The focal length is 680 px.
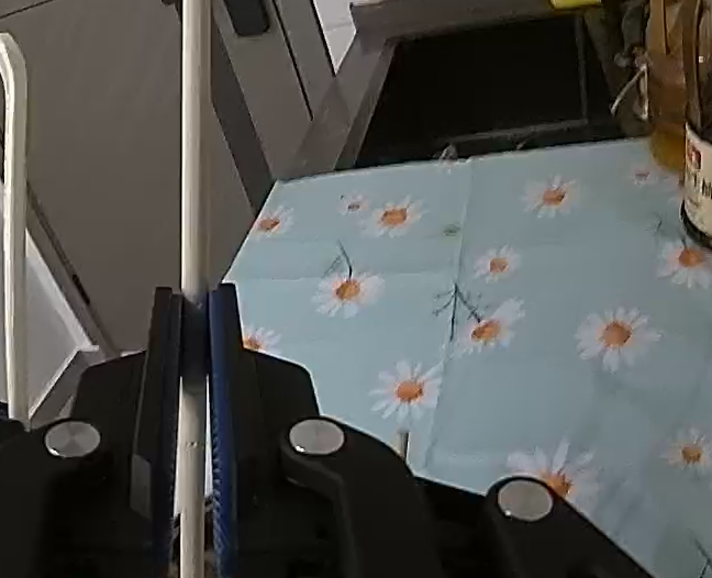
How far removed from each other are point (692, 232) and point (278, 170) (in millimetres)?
998

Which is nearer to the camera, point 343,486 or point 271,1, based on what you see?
point 343,486

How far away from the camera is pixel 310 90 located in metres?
1.236

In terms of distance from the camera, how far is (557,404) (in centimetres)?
43.7

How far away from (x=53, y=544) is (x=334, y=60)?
3.930 feet

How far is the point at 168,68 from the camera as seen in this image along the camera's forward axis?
4.146ft

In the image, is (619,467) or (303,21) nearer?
(619,467)

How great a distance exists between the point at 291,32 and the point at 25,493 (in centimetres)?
119.5

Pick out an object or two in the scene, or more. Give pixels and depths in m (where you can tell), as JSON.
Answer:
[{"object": "sink", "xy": [482, 85], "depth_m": 1.031}, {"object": "daisy-print cloth", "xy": [504, 293], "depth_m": 0.534}, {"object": "white chopstick", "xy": [193, 118]}]

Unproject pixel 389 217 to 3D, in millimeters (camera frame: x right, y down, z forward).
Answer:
(33, -68, 654)

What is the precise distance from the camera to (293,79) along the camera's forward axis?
1.227 metres

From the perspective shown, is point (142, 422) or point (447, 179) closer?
point (142, 422)

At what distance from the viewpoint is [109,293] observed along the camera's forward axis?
1755mm

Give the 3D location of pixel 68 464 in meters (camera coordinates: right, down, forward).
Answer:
(-0.034, 0.023, 0.076)

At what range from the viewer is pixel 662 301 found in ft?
1.565

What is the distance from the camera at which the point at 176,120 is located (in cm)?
134.6

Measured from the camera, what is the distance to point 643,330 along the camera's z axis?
462 millimetres

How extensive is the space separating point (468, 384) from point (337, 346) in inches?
4.48
